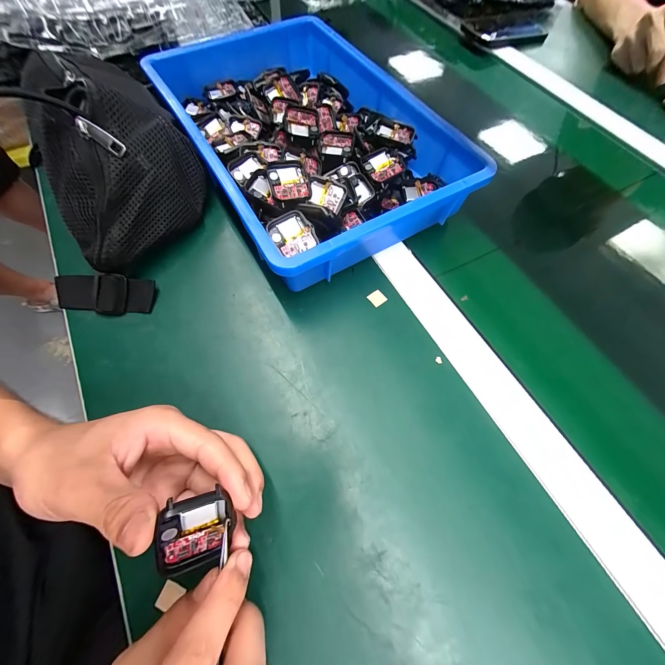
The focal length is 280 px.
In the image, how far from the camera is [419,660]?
0.179 metres

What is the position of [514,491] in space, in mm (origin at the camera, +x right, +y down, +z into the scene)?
(140, 122, 217)

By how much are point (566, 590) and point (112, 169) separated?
18.80 inches

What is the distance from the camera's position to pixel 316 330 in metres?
0.275

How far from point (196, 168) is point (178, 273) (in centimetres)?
11.6

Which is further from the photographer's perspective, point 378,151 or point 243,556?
point 378,151

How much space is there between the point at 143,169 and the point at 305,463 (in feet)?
0.979

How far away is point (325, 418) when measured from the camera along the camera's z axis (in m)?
0.239

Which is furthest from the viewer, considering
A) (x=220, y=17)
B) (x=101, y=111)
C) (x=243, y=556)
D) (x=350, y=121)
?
(x=220, y=17)

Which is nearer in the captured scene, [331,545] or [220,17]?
[331,545]

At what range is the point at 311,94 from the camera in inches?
14.48

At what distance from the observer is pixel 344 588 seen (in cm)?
19.3

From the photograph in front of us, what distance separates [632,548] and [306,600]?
1.249 feet

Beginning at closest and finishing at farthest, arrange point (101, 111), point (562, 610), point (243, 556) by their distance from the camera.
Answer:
1. point (243, 556)
2. point (562, 610)
3. point (101, 111)

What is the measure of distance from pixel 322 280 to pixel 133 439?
20.0 centimetres

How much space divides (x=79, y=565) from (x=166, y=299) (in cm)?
27.4

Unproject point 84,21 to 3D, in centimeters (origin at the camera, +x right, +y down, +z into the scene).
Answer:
(-28.8, -36.1, 32.8)

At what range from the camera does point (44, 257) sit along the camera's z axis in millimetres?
1186

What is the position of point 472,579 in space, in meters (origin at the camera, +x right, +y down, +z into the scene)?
(0.097, 0.171, 0.196)

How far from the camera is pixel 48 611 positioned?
0.252 meters

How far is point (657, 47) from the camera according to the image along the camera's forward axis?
17.49 inches

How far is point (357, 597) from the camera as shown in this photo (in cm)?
19.2

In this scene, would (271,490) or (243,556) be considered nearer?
(243,556)
